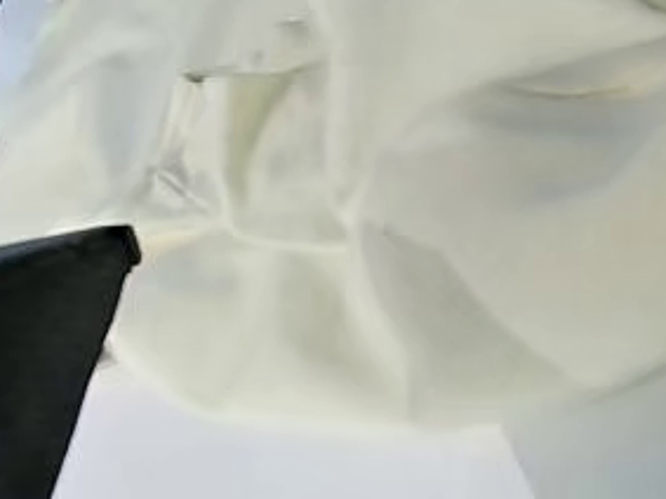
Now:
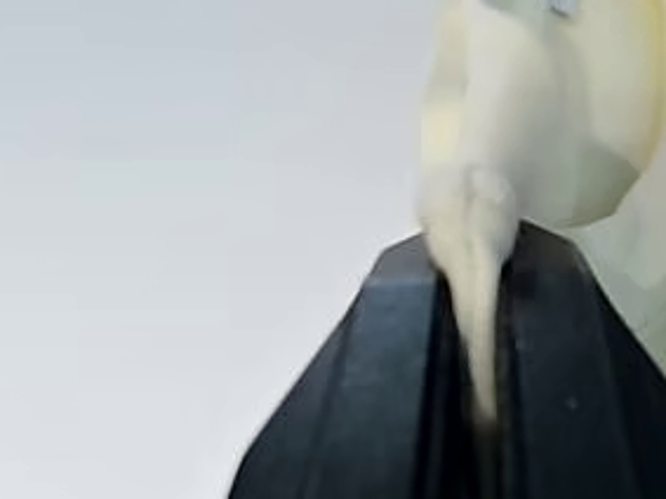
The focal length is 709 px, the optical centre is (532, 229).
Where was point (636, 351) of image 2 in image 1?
on the gripper
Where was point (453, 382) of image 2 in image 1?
on the gripper
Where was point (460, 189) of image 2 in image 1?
moved
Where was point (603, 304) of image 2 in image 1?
on the gripper
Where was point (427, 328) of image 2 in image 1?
on the gripper
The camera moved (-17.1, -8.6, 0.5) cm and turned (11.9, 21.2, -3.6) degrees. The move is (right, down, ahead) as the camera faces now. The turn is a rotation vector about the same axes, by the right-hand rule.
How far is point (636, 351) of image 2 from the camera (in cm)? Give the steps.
Same point in image 1: it moves with the camera, so can't triangulate
Depth by eye: about 6.4 cm
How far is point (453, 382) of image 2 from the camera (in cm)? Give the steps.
Same point in image 1: it moves with the camera, so can't triangulate
Depth by eye: about 6.6 cm
